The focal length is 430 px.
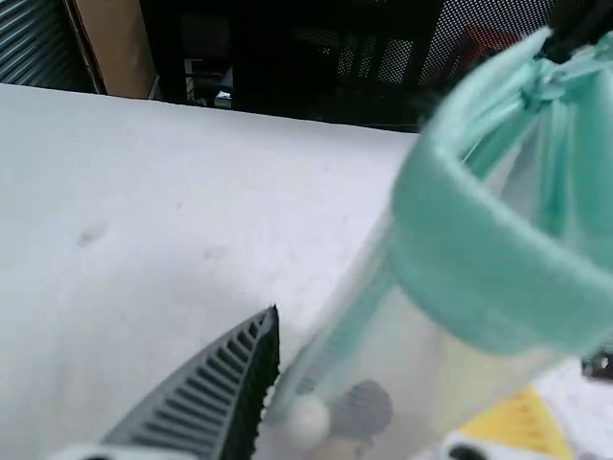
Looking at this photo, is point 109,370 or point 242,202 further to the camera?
point 242,202

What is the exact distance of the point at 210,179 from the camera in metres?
0.382

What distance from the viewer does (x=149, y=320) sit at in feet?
0.893

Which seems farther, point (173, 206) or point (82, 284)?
point (173, 206)

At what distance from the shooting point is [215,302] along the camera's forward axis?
0.289 meters

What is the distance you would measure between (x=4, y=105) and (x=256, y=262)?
30.4 centimetres

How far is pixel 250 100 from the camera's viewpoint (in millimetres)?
660

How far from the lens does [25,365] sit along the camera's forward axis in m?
0.241

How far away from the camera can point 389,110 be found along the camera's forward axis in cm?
62.5

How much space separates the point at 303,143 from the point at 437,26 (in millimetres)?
253

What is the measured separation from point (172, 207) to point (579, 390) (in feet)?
1.043

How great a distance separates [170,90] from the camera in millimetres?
1425

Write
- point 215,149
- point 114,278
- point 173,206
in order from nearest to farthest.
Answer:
point 114,278 → point 173,206 → point 215,149

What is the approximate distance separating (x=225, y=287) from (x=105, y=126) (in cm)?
22.5

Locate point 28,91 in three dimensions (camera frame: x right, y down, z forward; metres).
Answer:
(-0.280, -0.139, 0.435)

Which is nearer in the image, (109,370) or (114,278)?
(109,370)

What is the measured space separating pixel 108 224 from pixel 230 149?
0.458 feet

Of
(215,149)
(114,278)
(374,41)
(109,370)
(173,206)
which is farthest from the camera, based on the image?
(374,41)

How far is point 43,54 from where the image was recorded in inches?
31.43

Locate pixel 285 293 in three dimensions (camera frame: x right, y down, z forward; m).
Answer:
(-0.015, 0.044, 0.302)

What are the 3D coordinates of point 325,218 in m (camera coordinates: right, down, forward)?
(0.016, -0.010, 0.366)

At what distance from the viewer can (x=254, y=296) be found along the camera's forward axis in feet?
0.975

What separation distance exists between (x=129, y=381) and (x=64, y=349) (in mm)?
45
